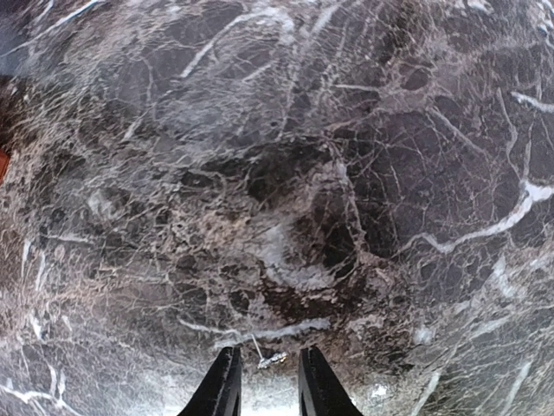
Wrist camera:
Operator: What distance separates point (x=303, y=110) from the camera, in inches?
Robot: 4.4 in
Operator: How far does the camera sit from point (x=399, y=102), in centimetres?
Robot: 10.7 cm
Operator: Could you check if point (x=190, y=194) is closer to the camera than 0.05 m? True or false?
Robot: false
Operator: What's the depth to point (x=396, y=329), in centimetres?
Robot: 10.1 cm
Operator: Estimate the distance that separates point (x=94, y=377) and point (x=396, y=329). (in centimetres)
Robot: 14.6 cm
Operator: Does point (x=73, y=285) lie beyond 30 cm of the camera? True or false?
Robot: false
